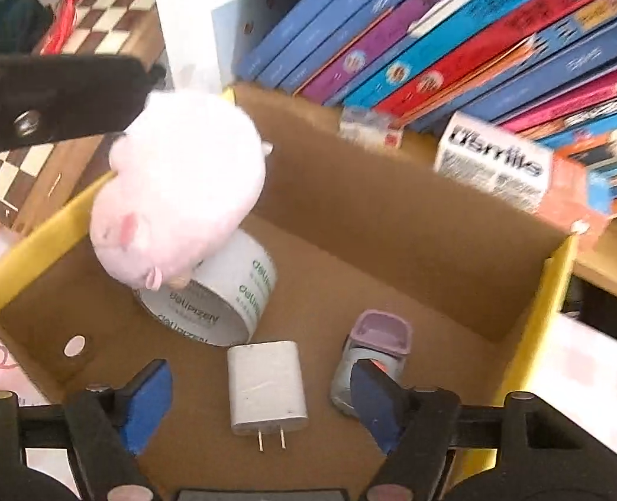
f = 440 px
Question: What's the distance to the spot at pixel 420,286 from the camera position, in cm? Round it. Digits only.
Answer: 30

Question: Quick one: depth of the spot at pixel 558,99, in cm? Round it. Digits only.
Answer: 29

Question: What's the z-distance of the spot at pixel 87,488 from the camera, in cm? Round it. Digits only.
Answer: 5

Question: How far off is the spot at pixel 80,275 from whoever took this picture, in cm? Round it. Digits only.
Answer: 24

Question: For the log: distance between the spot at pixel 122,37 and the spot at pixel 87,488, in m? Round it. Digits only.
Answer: 0.40

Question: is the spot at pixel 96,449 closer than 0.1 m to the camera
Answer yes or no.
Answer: yes

